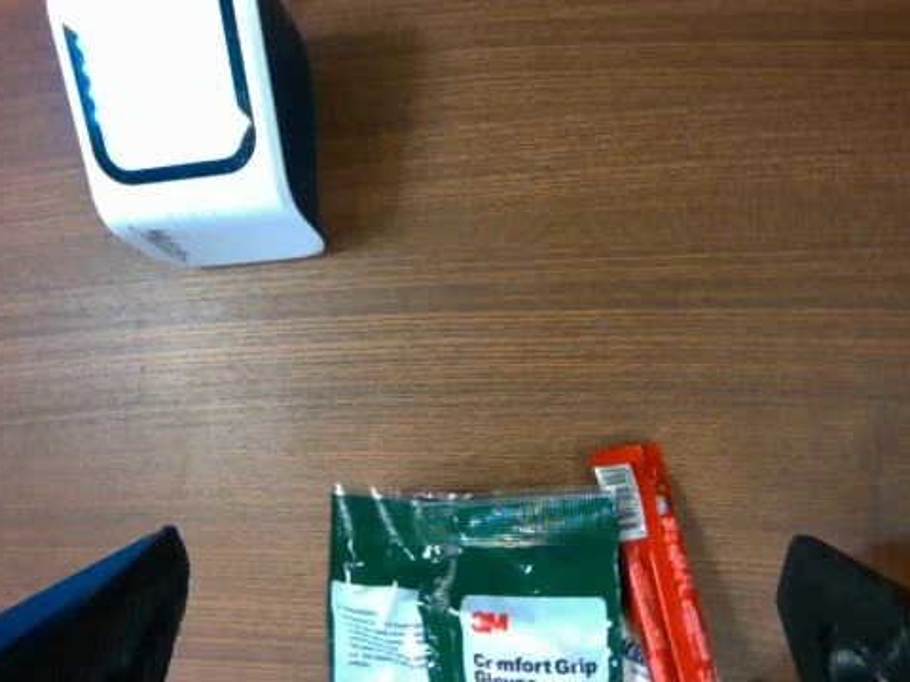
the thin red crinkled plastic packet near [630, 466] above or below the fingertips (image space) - Above.
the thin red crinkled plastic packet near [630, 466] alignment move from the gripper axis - 6 cm right, then 9 cm down.
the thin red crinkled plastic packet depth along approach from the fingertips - 15 cm.
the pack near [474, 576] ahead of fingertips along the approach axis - 12 cm.
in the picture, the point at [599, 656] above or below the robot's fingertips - Below.
